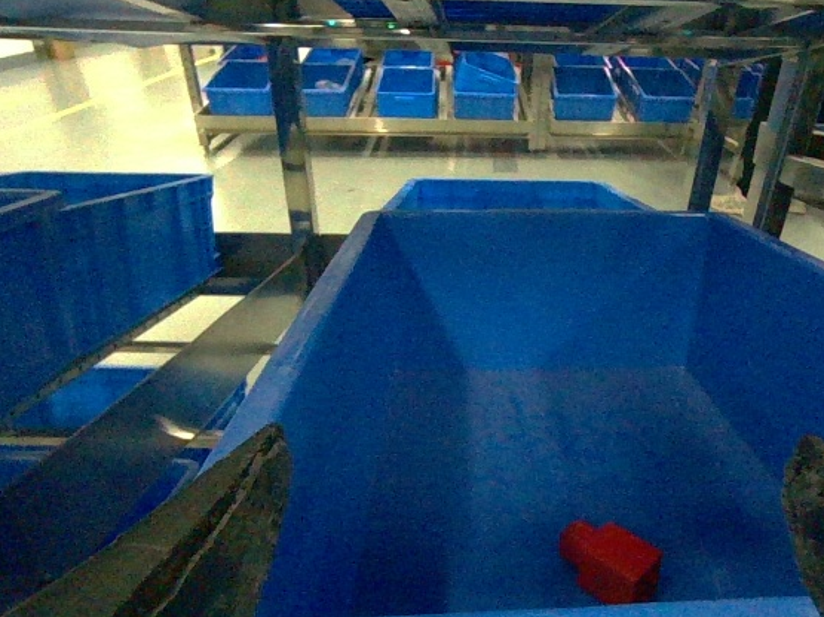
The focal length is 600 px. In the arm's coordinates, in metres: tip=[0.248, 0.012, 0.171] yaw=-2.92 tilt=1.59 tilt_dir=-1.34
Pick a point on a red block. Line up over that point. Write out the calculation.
Red block: pixel (609, 559)
Going straight down, the gripper lands: below the picture
Gap right in the picture ≈ 0.066 m
Gap up in the picture ≈ 0.153 m
Picture right, in the arm's axes = (cos(yaw), sin(yaw)) = (cos(-2.92), sin(-2.92)) = (-0.976, -0.220)
Picture up, in the arm's axes = (-sin(yaw), cos(yaw)) = (0.220, -0.976)
Move = gap right × picture right + gap up × picture up = 0.066 × (-0.976, -0.220) + 0.153 × (0.220, -0.976) = (-0.031, -0.164) m
Goal = tip + move = (0.248, 0.012) + (-0.031, -0.164) = (0.217, -0.152) m
Length of the move = √((-0.031)² + (-0.164)²) = 0.167 m
Already lined up (within 0.02 m)? 0.167 ≥ 0.02, so no
